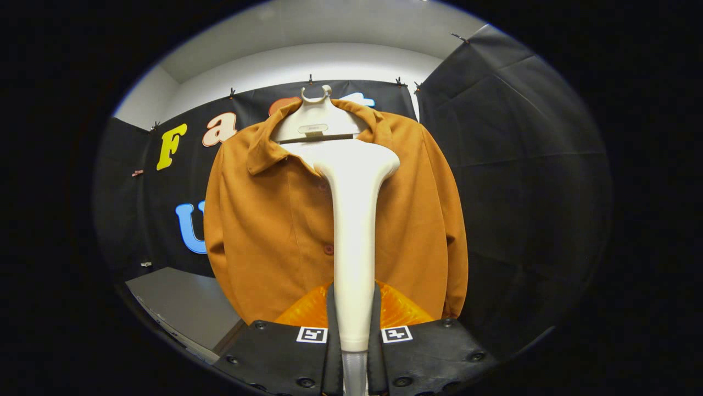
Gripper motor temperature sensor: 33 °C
Compare the white garment steamer at [355, 231] with the brown-orange buttoned shirt at [275, 231]: which one is closer to the camera?
the white garment steamer
the depth at the spot at [452, 262]? Round it.
28 cm
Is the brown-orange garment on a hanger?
Yes, the garment is on a hanger.
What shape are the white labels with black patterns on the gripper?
Roughly square
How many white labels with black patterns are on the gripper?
There are two white labels with black patterns.
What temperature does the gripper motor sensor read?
33 °C
